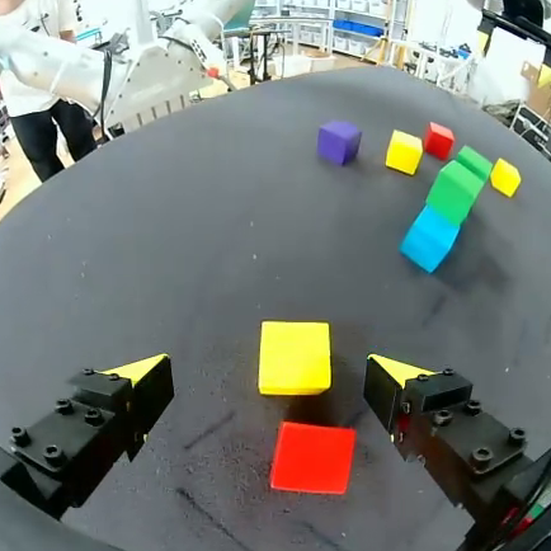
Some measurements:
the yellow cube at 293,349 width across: 29 millimetres.
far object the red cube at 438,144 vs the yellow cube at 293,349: The red cube.
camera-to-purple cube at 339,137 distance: 213 millimetres.
